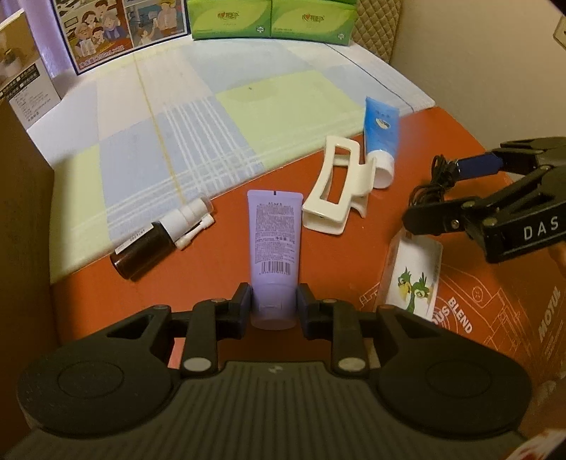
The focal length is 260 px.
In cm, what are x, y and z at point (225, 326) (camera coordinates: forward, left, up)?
(10.2, 2.1, -4.2)

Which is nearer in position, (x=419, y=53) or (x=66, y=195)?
(x=66, y=195)

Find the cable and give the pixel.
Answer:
(447,173)

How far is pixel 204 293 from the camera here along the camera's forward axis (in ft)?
0.588

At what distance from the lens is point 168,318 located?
86 millimetres

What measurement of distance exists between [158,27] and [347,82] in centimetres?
33.5

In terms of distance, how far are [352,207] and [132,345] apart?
7.24 inches

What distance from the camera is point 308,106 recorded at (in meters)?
0.276

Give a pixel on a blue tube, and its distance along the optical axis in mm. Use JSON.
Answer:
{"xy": [380, 130], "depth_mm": 251}

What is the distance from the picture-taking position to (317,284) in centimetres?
18.6

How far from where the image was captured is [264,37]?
14.05 inches

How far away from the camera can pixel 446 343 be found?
0.059 m

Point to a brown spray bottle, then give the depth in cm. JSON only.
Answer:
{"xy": [159, 237], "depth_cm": 17.9}

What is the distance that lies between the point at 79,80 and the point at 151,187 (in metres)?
0.327

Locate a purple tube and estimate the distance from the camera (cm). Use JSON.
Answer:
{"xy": [274, 241], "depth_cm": 16.6}

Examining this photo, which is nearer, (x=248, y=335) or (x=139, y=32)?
(x=248, y=335)

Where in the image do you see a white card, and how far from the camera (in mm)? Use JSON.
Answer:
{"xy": [414, 272], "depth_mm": 164}

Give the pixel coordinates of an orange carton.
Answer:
[495,311]

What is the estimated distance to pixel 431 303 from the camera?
0.504 feet

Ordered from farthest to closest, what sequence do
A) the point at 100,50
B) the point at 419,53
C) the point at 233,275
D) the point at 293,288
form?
the point at 419,53
the point at 100,50
the point at 233,275
the point at 293,288

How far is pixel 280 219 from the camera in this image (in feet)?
0.586

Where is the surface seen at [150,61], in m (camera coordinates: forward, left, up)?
(0.322, 0.196, 0.255)

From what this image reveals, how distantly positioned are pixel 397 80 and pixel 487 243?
345mm
